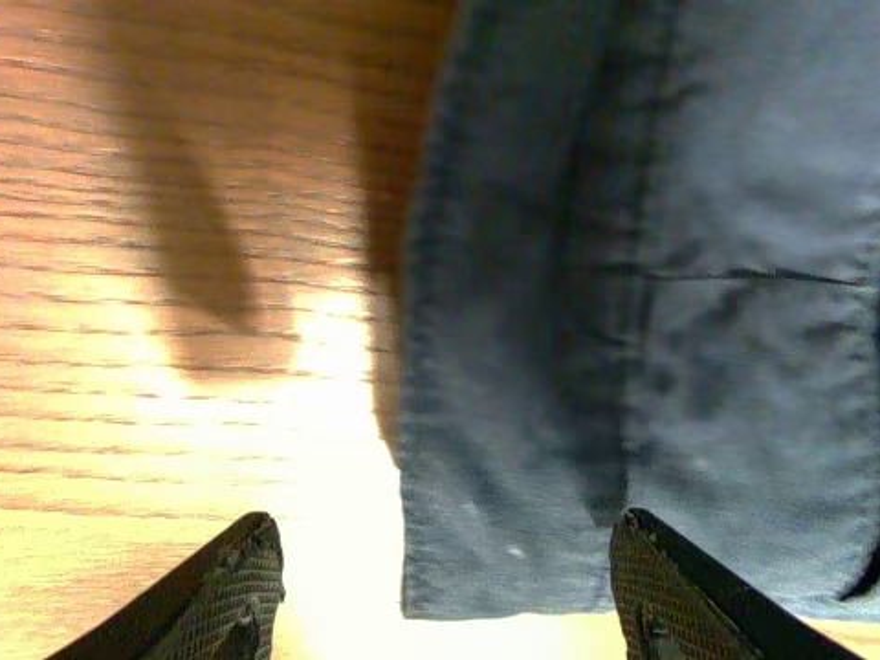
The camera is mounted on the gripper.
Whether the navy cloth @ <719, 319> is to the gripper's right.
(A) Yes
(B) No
(A)

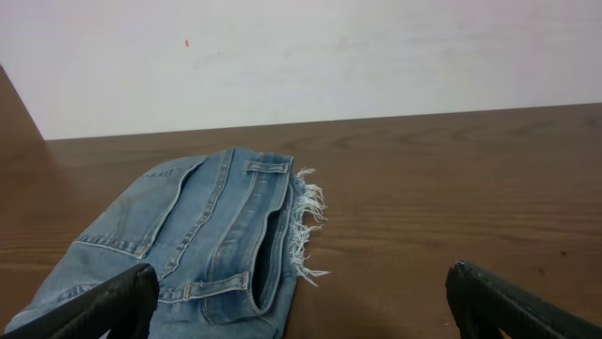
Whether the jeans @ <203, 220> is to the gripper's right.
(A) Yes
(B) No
(B)

